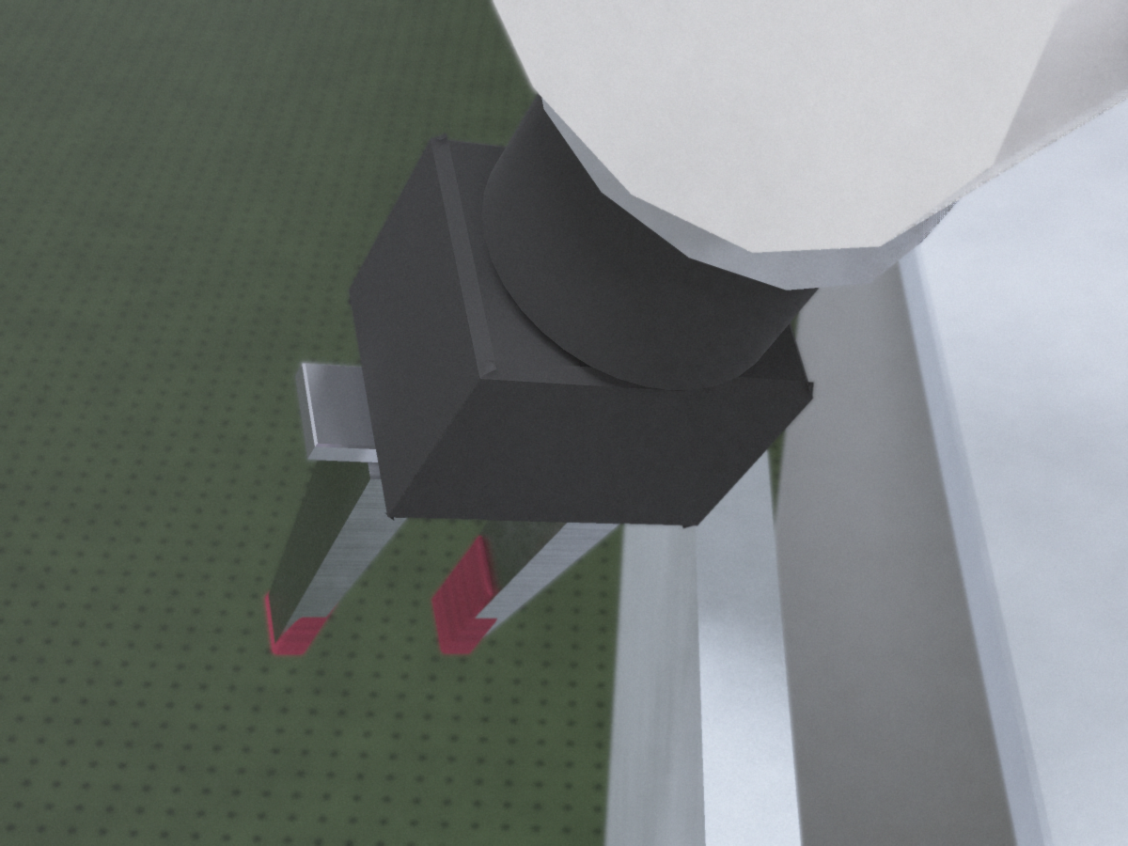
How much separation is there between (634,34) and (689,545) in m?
0.264

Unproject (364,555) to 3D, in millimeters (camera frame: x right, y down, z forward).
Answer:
(-44, 29, 438)

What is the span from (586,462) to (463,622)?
0.112 metres

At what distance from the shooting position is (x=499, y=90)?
276.2cm

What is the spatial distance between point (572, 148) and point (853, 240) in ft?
0.226

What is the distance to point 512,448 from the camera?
376 millimetres

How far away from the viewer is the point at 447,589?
497 millimetres

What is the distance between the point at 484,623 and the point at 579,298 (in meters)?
0.159

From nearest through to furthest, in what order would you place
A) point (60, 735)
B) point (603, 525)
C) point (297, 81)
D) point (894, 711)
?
point (603, 525) → point (894, 711) → point (60, 735) → point (297, 81)

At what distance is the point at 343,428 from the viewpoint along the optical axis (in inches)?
15.77

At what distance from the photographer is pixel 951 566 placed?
4.230 feet

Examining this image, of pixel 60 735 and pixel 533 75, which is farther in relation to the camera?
pixel 60 735

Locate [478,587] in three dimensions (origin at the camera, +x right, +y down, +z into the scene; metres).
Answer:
(-0.020, 0.040, 0.480)

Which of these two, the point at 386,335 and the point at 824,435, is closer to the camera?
the point at 386,335

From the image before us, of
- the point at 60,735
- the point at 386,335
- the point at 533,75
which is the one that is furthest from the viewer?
the point at 60,735

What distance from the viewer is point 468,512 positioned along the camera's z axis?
395 mm

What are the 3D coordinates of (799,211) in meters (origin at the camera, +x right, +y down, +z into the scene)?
(0.032, -0.029, 0.272)

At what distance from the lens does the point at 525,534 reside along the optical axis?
0.460 metres

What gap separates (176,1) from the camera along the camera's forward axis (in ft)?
9.763

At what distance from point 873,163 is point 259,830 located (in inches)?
57.09

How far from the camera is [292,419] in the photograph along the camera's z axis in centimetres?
210.6

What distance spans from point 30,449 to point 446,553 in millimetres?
460
